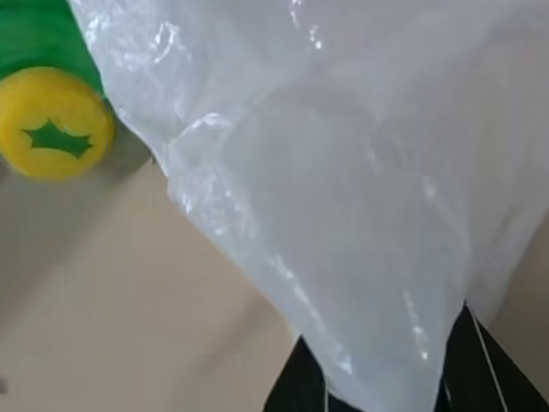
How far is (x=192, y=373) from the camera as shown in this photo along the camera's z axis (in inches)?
5.04

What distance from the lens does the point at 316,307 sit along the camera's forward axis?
2.61 inches

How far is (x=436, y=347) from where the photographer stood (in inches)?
2.53

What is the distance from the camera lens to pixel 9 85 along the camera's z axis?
15.1 centimetres

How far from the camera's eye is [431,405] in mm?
61

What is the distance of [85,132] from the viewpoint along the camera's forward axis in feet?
0.533

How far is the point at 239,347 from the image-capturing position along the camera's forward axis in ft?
0.410

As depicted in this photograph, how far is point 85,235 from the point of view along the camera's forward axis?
0.573 ft

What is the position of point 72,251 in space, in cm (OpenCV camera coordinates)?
(-6.2, 1.4, 17.4)

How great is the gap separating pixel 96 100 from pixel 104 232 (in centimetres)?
3.9

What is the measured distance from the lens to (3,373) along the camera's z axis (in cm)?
16.4

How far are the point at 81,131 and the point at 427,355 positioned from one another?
0.420 ft

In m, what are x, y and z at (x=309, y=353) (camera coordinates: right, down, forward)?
(0.004, 0.018, 0.066)

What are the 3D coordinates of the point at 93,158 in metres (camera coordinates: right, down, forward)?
(-0.053, -0.014, 0.168)

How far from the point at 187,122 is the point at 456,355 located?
0.054 m

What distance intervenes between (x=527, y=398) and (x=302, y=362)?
1.06 inches
